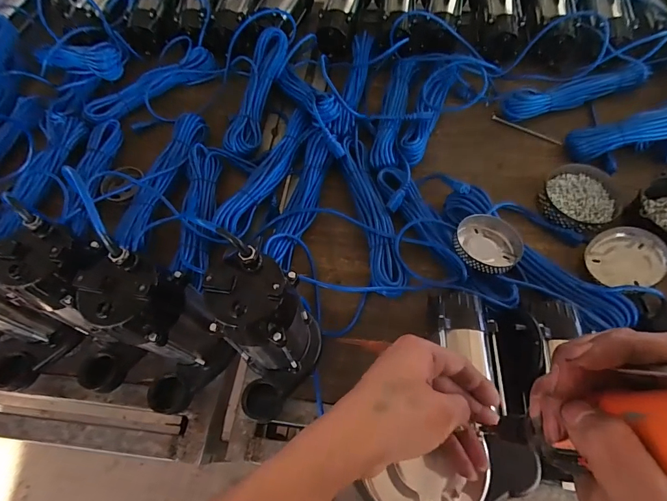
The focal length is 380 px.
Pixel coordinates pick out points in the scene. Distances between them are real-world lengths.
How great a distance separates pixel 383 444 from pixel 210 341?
0.395 meters

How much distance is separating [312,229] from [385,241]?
155 mm

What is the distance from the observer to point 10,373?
56.6cm

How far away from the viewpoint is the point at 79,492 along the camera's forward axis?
126.4 cm

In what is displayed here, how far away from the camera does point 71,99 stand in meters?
0.958

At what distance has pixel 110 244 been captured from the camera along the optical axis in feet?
1.272

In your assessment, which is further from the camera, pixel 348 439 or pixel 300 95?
pixel 300 95

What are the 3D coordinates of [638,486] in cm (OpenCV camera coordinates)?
(12.1, 9.4, 15.1)

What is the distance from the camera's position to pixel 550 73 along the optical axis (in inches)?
36.36

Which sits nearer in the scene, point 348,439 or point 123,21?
point 348,439

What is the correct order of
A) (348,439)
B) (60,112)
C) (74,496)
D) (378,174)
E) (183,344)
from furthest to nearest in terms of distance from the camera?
1. (74,496)
2. (60,112)
3. (378,174)
4. (183,344)
5. (348,439)

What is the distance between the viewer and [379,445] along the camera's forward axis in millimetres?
231

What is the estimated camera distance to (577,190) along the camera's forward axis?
74.2 cm

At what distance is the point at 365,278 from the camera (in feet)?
2.310

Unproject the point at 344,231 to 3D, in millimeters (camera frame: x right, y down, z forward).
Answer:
(22, -37, 764)

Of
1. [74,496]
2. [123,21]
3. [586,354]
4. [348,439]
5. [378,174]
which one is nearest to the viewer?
[586,354]

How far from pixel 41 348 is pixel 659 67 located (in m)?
1.406

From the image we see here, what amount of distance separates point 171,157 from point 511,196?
719 mm

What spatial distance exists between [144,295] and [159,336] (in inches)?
2.30

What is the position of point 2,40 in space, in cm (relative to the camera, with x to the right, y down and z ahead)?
(-89.8, -57.1, 103.1)

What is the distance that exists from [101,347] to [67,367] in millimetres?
82

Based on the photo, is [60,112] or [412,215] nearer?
[412,215]

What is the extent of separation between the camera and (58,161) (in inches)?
33.80
